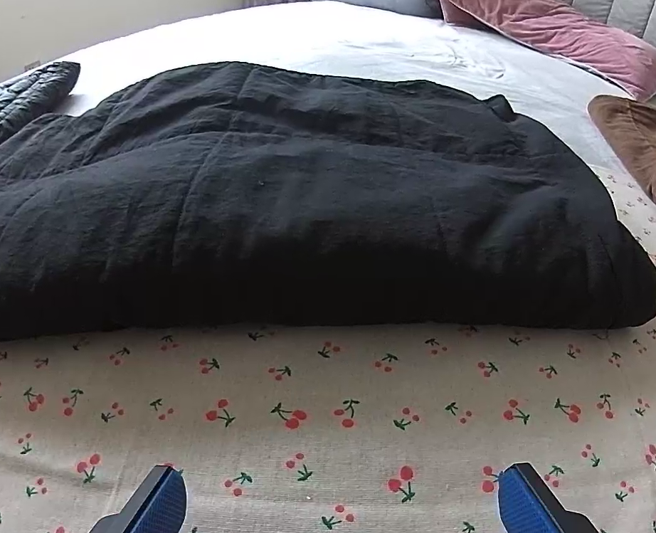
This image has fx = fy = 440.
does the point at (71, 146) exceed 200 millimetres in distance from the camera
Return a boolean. True
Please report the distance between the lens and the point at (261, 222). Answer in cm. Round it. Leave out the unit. 24
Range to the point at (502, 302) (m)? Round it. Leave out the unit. 0.24
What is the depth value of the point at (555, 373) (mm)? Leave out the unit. 235
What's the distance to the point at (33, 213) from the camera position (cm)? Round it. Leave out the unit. 25
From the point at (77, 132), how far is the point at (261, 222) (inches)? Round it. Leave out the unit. 12
